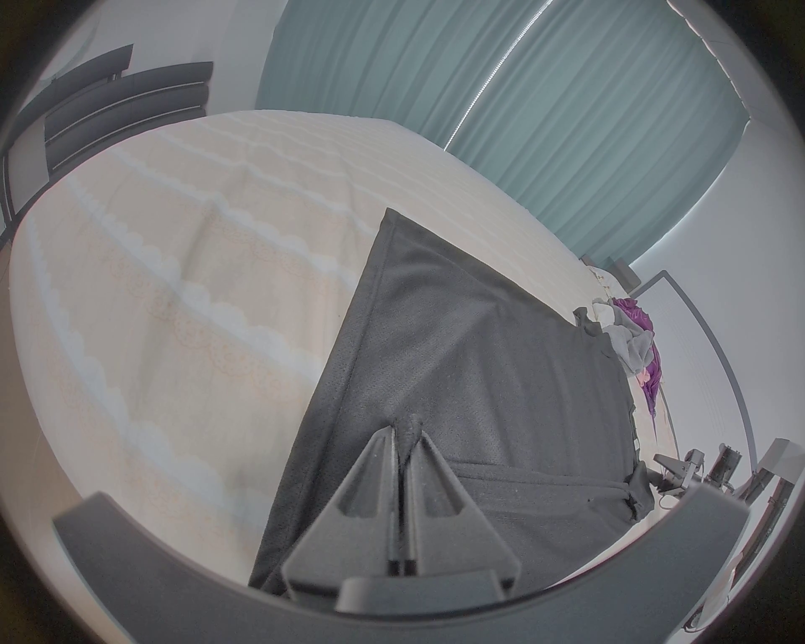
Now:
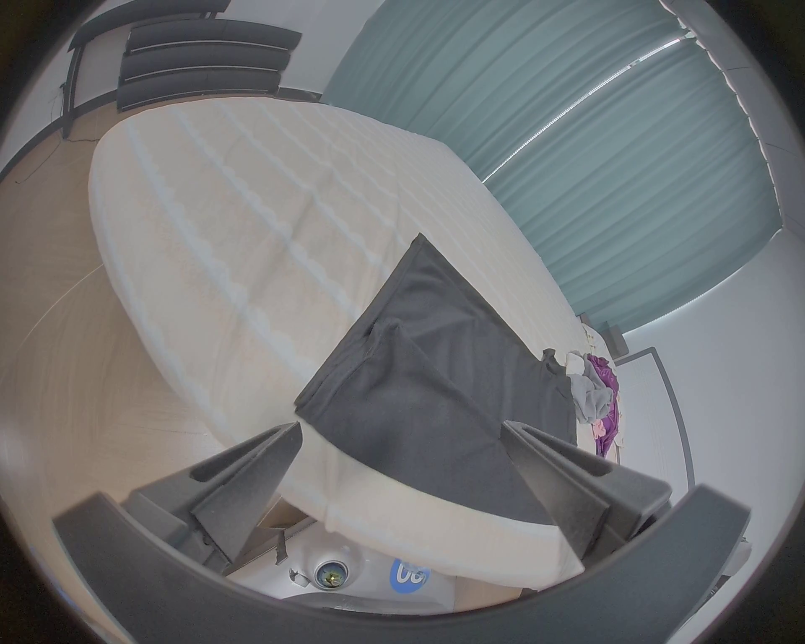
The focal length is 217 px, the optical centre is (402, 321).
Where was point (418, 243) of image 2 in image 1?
[390, 222]
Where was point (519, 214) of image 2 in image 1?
[491, 171]
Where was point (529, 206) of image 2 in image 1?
[499, 160]
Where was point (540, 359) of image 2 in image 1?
[575, 324]
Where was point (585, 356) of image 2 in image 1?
[610, 302]
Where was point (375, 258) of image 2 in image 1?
[327, 263]
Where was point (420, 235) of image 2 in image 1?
[390, 211]
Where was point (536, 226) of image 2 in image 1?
[512, 179]
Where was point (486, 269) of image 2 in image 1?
[484, 235]
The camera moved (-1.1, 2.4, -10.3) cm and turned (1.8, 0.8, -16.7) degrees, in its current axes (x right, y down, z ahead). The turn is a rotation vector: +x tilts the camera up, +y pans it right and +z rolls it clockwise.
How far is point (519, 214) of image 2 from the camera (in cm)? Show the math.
Match in image 1: (491, 171)
Lens distortion: too large to triangulate
Depth: about 132.2 cm
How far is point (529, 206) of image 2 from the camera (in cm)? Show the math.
Match in image 1: (499, 160)
Lens distortion: too large to triangulate
Depth: about 126.2 cm
